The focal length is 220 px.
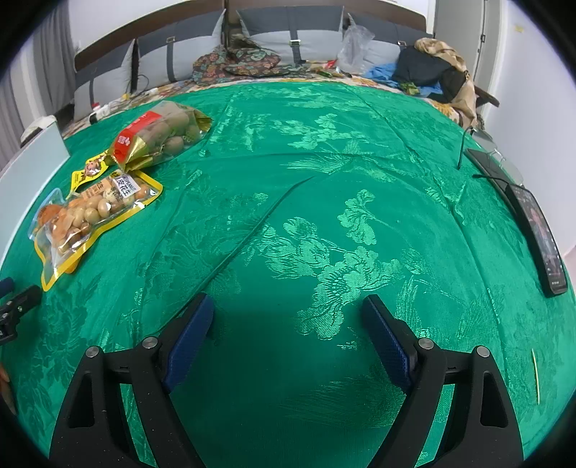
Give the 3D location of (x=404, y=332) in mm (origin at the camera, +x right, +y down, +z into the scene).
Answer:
(48, 38, 75)

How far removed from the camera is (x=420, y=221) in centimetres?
15.6

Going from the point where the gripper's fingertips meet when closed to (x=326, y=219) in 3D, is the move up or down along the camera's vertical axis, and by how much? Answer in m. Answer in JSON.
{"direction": "up", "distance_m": 0.050}

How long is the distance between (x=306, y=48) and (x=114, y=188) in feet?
3.855

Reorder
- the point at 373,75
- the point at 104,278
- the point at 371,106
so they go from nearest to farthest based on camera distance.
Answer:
the point at 104,278 < the point at 371,106 < the point at 373,75

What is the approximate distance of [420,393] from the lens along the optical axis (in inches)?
1.72

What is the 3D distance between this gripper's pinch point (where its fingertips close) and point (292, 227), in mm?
50

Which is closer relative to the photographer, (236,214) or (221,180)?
(236,214)

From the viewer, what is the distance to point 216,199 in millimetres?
171

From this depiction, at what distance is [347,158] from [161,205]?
179mm

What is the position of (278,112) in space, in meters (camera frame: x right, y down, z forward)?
(-0.010, -0.181, 0.284)

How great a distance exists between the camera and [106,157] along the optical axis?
0.179 meters

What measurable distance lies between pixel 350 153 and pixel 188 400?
0.244m

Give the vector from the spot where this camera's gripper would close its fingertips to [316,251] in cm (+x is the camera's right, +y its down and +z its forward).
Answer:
(1.9, -2.9, 1.1)

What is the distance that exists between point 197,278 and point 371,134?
257 mm

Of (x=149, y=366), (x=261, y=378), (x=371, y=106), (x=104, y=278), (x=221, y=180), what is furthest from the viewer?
(x=371, y=106)

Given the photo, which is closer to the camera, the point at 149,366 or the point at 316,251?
the point at 149,366

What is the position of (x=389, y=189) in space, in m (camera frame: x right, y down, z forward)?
(0.091, -0.043, 0.177)

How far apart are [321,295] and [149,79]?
55.57 inches

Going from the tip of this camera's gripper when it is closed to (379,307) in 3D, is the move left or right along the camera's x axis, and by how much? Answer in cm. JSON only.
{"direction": "right", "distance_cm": 4.4}

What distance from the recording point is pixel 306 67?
30.58 inches

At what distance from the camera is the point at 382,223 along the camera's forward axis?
6.06 inches

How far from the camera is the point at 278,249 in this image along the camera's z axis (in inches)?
5.56

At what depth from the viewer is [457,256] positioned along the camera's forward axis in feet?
0.441

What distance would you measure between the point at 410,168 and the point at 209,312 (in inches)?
8.90

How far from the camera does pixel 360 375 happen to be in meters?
0.093

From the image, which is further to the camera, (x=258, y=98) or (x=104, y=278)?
(x=258, y=98)
